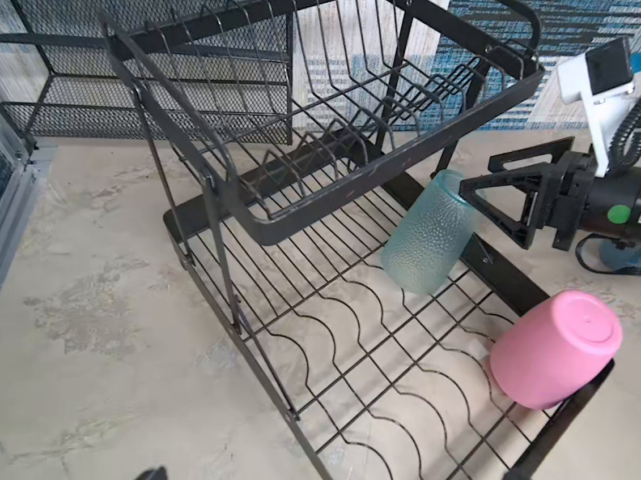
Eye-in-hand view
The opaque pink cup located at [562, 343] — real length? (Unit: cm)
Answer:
roughly 11.7 centimetres
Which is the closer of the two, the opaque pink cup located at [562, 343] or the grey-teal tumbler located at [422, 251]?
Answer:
the opaque pink cup
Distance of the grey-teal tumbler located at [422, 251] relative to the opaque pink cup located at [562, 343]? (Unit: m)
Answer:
roughly 0.159 metres
